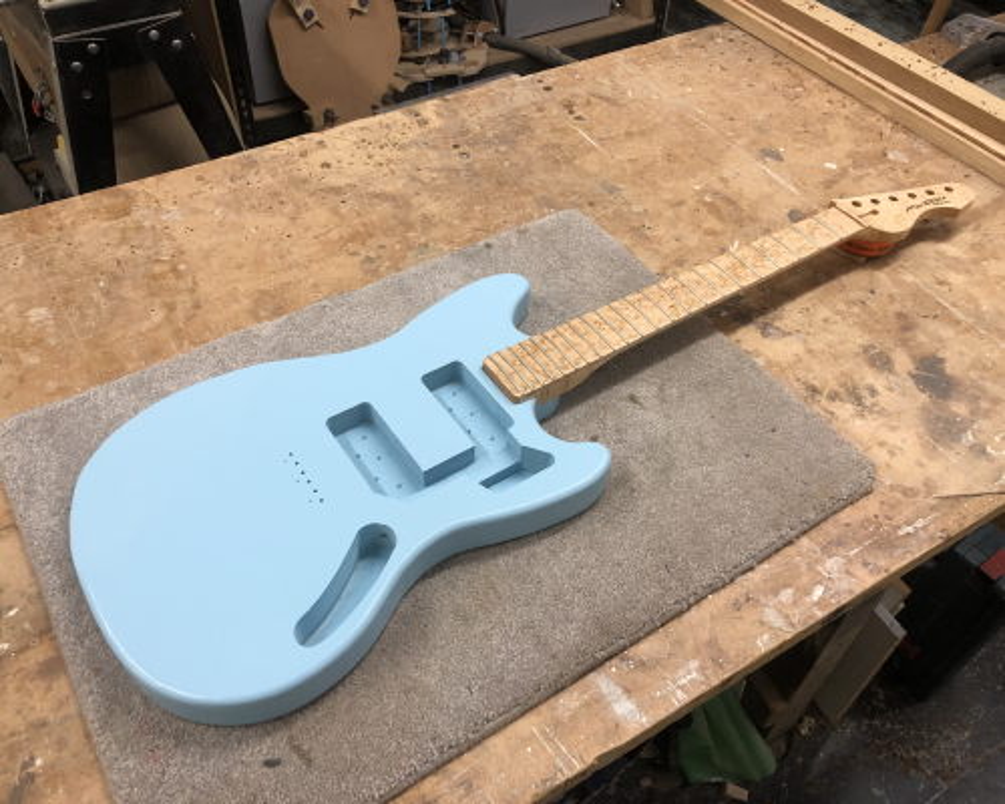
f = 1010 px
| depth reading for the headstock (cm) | 107.5 |
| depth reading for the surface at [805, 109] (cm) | 127.9 |
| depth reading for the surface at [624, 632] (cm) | 82.0 |
